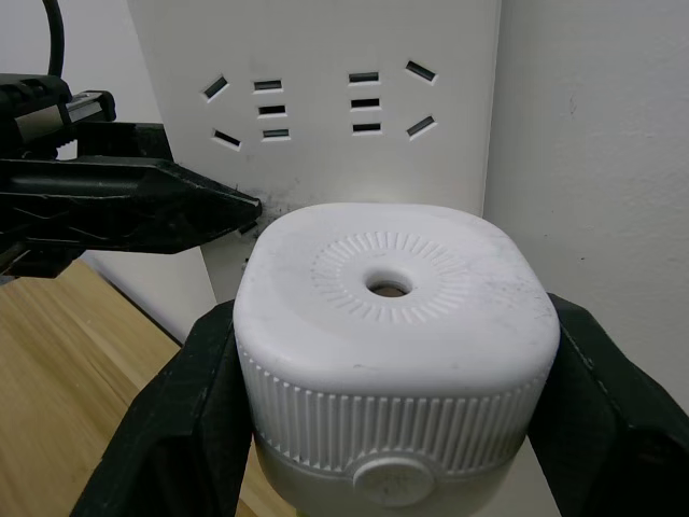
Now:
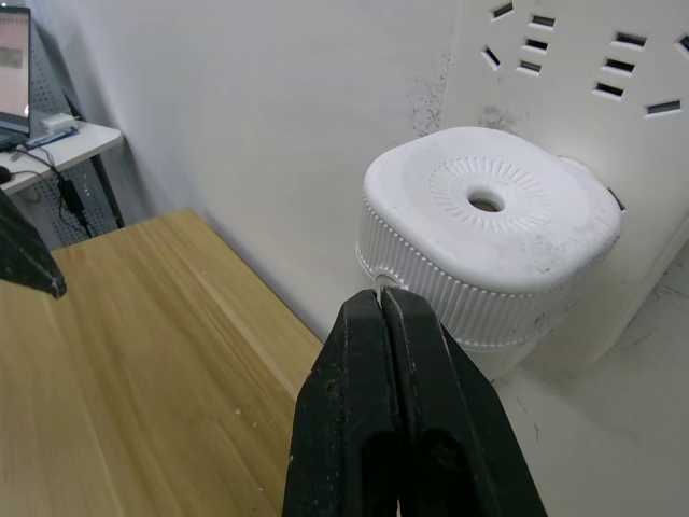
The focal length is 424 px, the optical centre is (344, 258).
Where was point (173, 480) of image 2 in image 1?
out of view
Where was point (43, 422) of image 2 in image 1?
out of view
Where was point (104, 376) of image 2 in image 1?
out of view
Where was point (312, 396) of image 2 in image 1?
on the gripper
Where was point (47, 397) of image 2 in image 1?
out of view
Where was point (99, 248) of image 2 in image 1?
out of view
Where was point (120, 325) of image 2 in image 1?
out of view
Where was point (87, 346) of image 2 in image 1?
out of view
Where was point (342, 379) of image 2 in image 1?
on the gripper
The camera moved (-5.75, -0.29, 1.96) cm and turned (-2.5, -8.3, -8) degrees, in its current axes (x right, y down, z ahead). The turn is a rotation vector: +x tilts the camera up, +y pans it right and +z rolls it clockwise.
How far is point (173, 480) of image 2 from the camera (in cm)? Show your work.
Match in image 1: out of view, so can't triangulate
Depth ≈ 30.4 cm
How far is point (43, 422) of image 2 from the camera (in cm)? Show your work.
Match in image 1: out of view, so can't triangulate
Depth ≈ 33.8 cm
